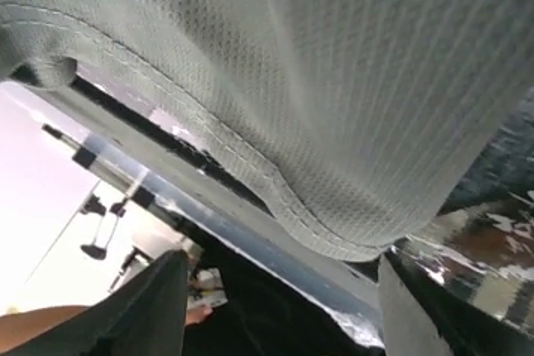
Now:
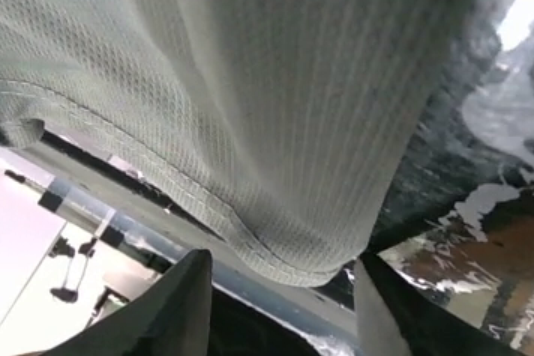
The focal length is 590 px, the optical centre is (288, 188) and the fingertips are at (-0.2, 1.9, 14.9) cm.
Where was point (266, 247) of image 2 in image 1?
[312, 213]
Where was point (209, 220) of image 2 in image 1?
[248, 179]
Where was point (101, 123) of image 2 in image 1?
[137, 63]
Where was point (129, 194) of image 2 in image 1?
[163, 152]
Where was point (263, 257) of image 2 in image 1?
[307, 224]
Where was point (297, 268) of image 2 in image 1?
[345, 239]
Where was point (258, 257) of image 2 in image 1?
[301, 224]
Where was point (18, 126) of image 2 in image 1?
[49, 65]
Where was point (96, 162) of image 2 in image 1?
[132, 116]
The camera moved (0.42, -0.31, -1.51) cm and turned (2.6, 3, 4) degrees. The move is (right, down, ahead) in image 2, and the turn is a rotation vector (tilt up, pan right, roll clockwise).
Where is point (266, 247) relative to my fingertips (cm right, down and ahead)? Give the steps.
Match in image 1: (312, 213)
Lens distortion: small
With the camera's turn undone = (312, 213) rotated by (-2.6, -3, -4) degrees = (284, 239)
Disparity in x = 284 − 266 = 18 px
Pixels from centre = 284 − 288 = -4 px
Depth = (focal length × move right − pixels from centre × move ahead) ÷ disparity = (590 × 0.42 − (-4) × (-1.51)) ÷ 18 = (247.8 − 6.04) ÷ 18 = 241.76 ÷ 18 = 13.4 cm
Right of the camera = (x − centre x) × depth ÷ focal length = (266 − 288) × 13.4 ÷ 590 = -0.5 cm
Down from the camera = (y − centre y) × depth ÷ focal length = (247 − 188) × 13.4 ÷ 590 = 1.3 cm
Offset = (right, down, depth) − fingertips = (-0.5, 1.3, 13.4) − (-0.2, 1.9, 14.9) = (-0.3, -0.6, -1.5) cm
Between the fingers? maybe
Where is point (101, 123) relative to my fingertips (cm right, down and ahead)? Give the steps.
Match in image 1: (137, 63)
Lens distortion: small
With the camera's turn undone = (137, 63) rotated by (-2.6, -3, -4) degrees = (97, 101)
Disparity in y = 101 − 123 = -22 px
Pixels from centre = 101 − 188 = -87 px
Depth = (focal length × move down − pixels from centre × move ahead) ÷ disparity = (590 × (-0.31) − (-87) × (-1.51)) ÷ (-22) = (-182.9 − 131.37) ÷ (-22) = -314.27 ÷ (-22) = 14.3 cm
Right of the camera = (x − centre x) × depth ÷ focal length = (101 − 288) × 14.3 ÷ 590 = -4.5 cm
Down from the camera = (y − centre y) × depth ÷ focal length = (123 − 188) × 14.3 ÷ 590 = -1.6 cm
Offset = (right, down, depth) − fingertips = (-4.5, -1.6, 14.3) − (-0.2, 1.9, 14.9) = (-4.3, -3.5, -0.6) cm
Between the fingers? no
